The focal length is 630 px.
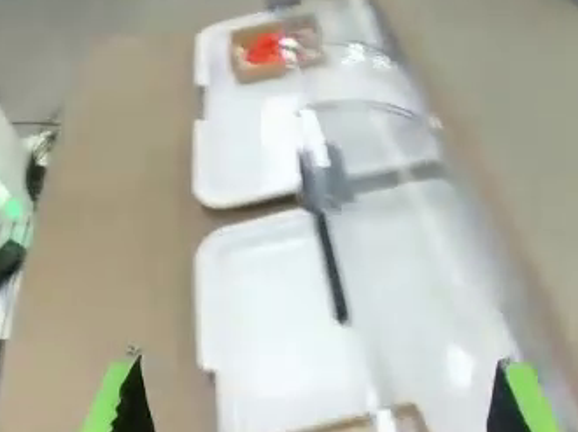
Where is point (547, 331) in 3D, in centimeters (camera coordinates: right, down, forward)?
(23.0, 10.3, 53.4)

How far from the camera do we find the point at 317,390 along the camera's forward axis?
0.571 metres

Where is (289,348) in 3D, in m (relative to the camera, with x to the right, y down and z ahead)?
(0.001, 0.128, 0.607)

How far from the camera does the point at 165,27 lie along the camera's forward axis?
9.356 feet

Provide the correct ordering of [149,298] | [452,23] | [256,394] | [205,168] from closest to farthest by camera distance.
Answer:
[256,394], [149,298], [205,168], [452,23]

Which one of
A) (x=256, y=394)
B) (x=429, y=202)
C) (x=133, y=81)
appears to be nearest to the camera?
(x=429, y=202)

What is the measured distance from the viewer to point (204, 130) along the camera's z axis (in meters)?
0.849

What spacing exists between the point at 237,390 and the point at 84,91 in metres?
0.668

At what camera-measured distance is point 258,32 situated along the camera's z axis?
1.019m

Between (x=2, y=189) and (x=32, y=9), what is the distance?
2.793 metres

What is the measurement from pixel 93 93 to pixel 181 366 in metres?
0.589

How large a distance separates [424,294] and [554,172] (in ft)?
5.360

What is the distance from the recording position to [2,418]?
0.616m

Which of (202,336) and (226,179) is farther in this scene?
(226,179)

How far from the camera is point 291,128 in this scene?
845 millimetres

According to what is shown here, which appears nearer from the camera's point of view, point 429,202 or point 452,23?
point 429,202

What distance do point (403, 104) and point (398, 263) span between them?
222 millimetres

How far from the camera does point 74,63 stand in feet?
9.177

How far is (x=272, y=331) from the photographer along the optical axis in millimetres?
626

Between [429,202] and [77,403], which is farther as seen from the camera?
[77,403]

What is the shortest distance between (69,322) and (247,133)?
344 mm

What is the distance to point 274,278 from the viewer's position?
67.0cm

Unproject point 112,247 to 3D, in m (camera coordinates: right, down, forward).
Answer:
(-0.215, 0.039, 0.766)
